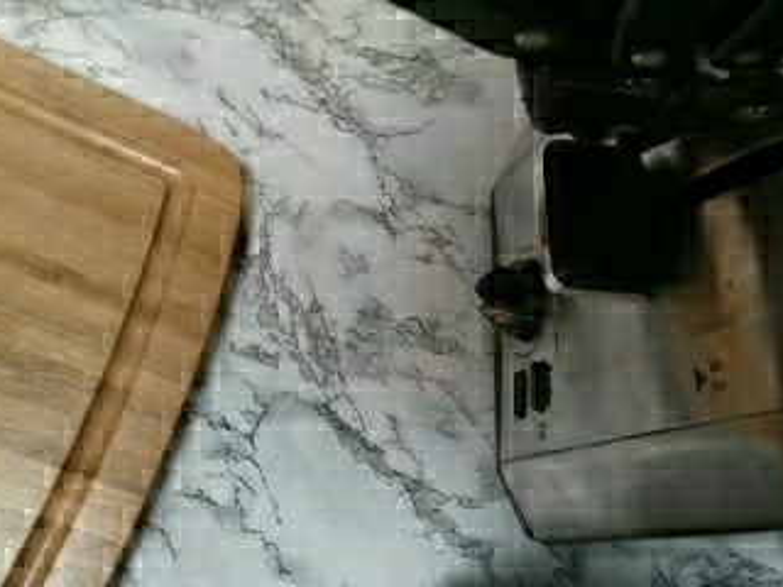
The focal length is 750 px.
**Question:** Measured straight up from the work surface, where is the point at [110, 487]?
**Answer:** 1.8 cm.

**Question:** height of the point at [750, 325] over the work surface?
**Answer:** 15.4 cm.

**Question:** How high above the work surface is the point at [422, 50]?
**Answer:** 0.0 cm.

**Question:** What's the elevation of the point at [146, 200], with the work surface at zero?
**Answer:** 1.8 cm.

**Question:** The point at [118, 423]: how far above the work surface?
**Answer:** 1.8 cm.

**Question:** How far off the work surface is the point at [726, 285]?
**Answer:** 15.0 cm.

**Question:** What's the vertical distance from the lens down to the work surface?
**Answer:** 28.1 cm.

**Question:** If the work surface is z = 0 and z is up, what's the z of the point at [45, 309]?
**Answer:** 1.8 cm.

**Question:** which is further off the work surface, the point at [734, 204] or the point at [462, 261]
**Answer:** The point at [734, 204].

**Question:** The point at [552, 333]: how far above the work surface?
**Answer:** 7.1 cm.

